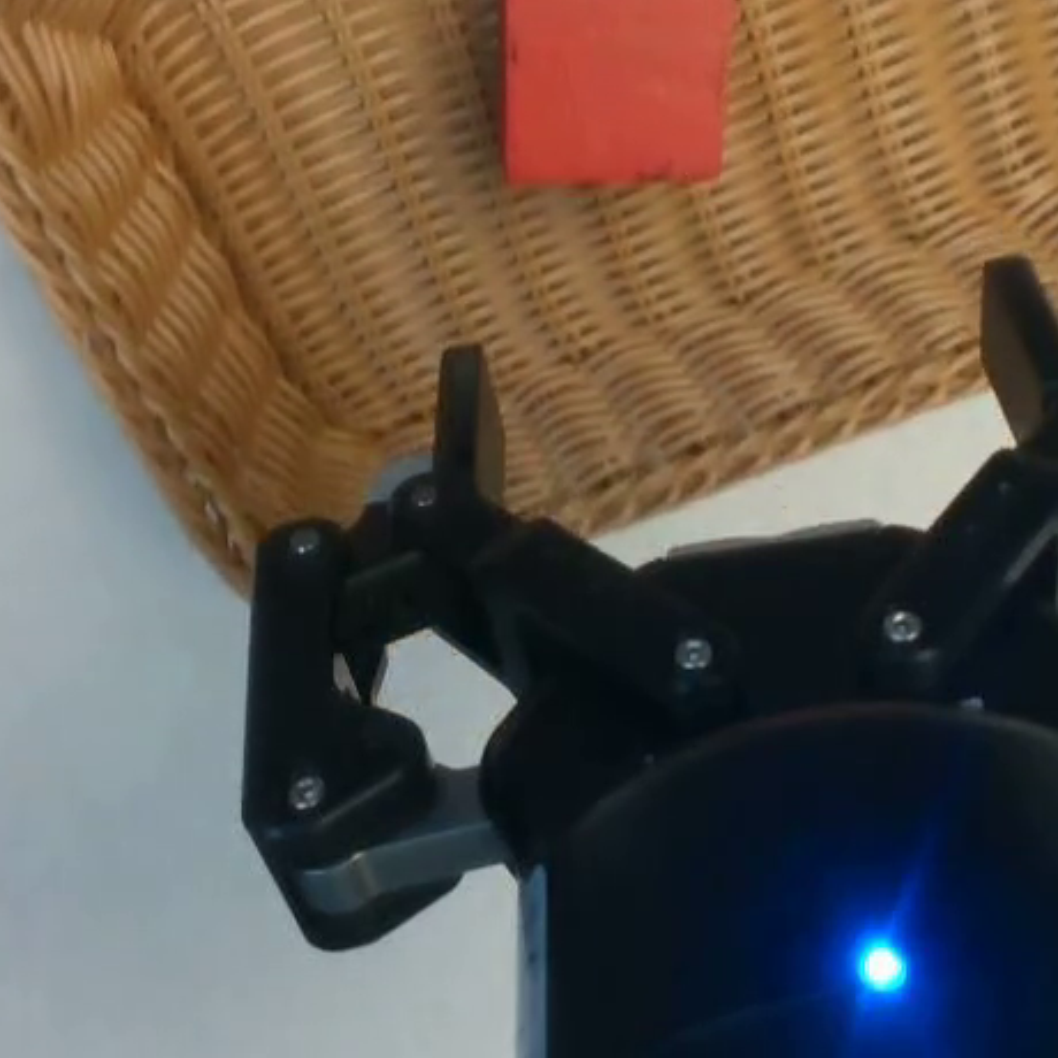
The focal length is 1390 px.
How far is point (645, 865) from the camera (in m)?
0.117
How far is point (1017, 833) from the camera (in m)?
0.111
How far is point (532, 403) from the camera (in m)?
0.397
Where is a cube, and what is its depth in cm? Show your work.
Position in the image: (615, 35)
Edges: (504, 70), (725, 70)
Span in the image = 725 - 504 = 221 px
True span ≈ 4.8 cm
Depth = focal length × true span / span in the image = 1390 × 4.8 / 221 = 30.2 cm
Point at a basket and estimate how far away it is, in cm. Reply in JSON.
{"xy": [235, 150], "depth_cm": 35.7}
